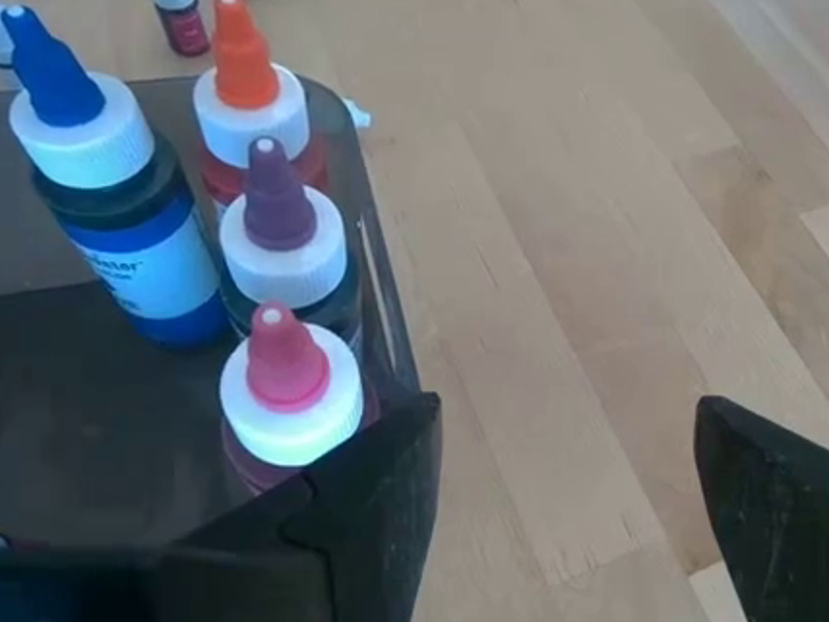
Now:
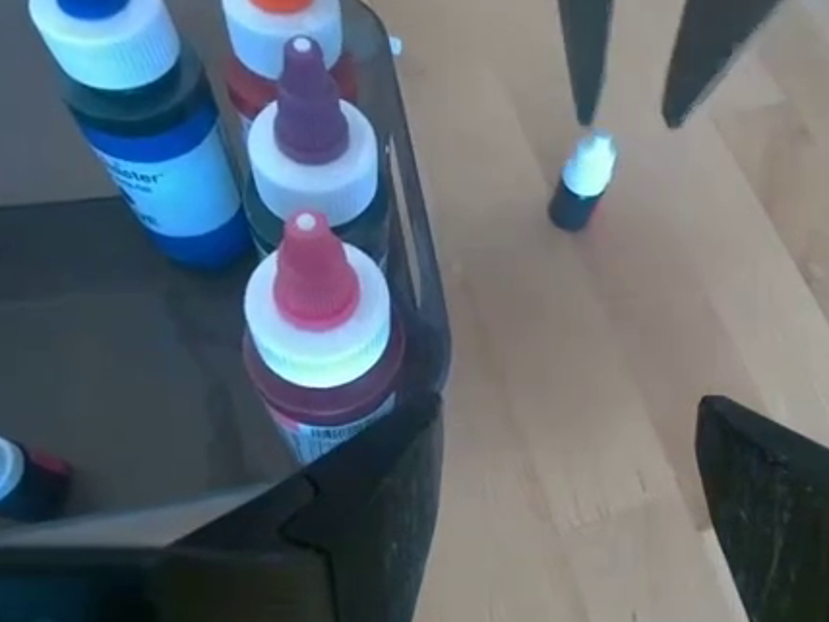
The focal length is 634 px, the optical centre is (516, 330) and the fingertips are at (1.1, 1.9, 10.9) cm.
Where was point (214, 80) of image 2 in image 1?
[188, 170]
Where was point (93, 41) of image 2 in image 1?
[71, 147]
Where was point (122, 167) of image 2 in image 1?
[102, 258]
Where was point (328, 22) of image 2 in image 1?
[294, 112]
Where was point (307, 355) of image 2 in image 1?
[280, 436]
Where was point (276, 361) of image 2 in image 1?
[251, 443]
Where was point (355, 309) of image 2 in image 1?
[325, 390]
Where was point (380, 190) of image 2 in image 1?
[350, 268]
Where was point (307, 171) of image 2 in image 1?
[276, 257]
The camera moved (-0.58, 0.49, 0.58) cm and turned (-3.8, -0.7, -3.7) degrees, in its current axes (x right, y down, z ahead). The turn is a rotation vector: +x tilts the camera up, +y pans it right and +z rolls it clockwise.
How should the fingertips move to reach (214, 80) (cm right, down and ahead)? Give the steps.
Match in image 1: (188, 170)
Lens distortion: small
Corrected for the turn = (188, 170) rotated by (3.8, 0.7, 3.7) degrees = (204, 105)
Disparity in y = 105 - 80 = 25 px
Pixels from centre = 105 - 330 = -225 px
Depth = (focal length * move down - pixels from centre * move ahead) / disparity = (634 * 0.49 - (-225) * 0.58) / 25 = (310.66 - (-130.5)) / 25 = 441.16 / 25 = 17.6 cm
Right of the camera = (x - centre x) * depth / focal length = (214 - 516) * 17.6 / 634 = -8.4 cm
Down from the camera = (y - centre y) * depth / focal length = (80 - 330) * 17.6 / 634 = -6.9 cm
From the fingertips = (right, down, depth) - fingertips = (-8.4, -6.9, 17.6) - (1.1, 1.9, 10.9) = (-9.5, -8.8, 6.7) cm
Would the fingertips close on that exact spot? no
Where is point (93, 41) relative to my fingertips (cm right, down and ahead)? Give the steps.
Match in image 1: (71, 147)
Lens distortion: small
Corrected for the turn = (71, 147) rotated by (3.8, 0.7, 3.7) degrees = (87, 73)
Disparity in y = 73 - 41 = 32 px
Pixels from centre = 73 - 330 = -257 px
Depth = (focal length * move down - pixels from centre * move ahead) / disparity = (634 * 0.49 - (-257) * 0.58) / 32 = (310.66 - (-149.06)) / 32 = 459.72 / 32 = 14.4 cm
Right of the camera ≈ -9.7 cm
Down from the camera ≈ -6.7 cm
From the fingertips = (right, down, depth) - fingertips = (-9.7, -6.7, 14.4) - (1.1, 1.9, 10.9) = (-10.8, -8.6, 3.5) cm
Would the fingertips close on that exact spot? no
